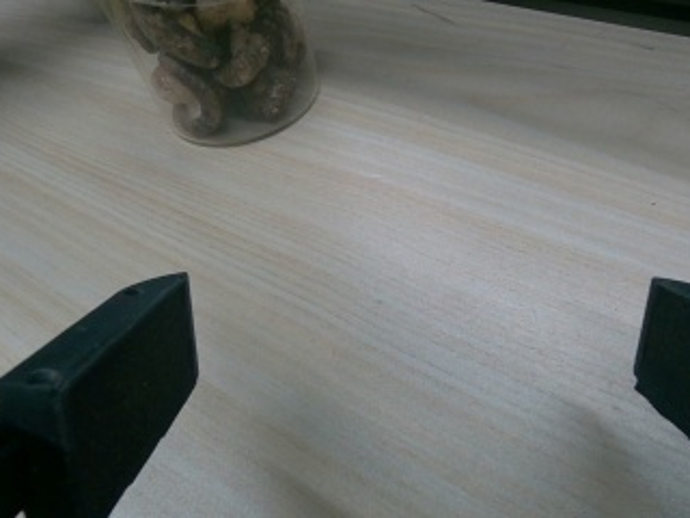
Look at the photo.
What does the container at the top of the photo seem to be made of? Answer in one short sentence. It seems to be made of clear plastic or glass.
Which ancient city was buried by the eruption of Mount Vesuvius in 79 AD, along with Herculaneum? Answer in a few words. Pompeii
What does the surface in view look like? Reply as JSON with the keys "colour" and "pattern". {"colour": "pale beige", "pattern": "wood grain"}
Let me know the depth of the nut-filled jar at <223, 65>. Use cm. 15.9
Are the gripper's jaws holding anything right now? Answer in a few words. No, nothing is between them.
